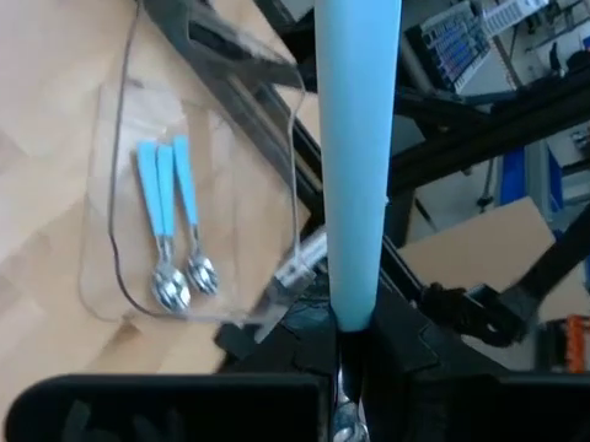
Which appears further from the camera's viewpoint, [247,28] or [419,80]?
[419,80]

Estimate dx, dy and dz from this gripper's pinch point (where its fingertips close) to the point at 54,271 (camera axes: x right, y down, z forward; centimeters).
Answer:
(-19.0, 1.8, 18.7)

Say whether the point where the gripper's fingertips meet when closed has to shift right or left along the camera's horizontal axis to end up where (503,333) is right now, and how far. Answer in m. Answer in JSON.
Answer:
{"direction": "right", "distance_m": 0.258}

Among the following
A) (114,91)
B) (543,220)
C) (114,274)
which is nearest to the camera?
(114,274)

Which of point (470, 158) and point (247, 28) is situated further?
point (247, 28)

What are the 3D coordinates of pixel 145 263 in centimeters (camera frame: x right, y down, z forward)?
(-13.0, 3.7, 34.7)

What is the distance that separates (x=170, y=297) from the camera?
34.2 cm

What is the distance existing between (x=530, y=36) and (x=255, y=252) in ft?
14.97

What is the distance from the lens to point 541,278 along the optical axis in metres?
0.45

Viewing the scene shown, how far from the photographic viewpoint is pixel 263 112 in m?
0.46

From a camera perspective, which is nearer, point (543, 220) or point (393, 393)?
point (393, 393)

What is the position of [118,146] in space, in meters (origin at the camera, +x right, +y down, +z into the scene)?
(-0.160, -0.067, 0.361)

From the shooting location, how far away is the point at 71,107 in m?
0.34

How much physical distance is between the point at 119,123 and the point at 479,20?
0.97 metres

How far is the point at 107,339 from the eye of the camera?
1.012 ft

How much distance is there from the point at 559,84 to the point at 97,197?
1.295 ft

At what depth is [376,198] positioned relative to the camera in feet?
0.24

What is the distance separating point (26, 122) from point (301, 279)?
0.30m

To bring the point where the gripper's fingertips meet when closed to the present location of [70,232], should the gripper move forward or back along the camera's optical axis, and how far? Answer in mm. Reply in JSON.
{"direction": "forward", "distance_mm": 203}

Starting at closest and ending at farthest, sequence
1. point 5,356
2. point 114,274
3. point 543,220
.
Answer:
point 5,356 < point 114,274 < point 543,220

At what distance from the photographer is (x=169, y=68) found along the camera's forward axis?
42.7 cm

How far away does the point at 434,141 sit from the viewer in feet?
1.30

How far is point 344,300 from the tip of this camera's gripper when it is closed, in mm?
29

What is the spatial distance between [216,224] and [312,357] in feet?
1.18

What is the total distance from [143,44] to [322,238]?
11.09 inches

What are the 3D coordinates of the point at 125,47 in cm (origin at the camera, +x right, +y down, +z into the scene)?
(-16.9, -17.4, 39.7)

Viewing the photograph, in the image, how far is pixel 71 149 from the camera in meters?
0.33
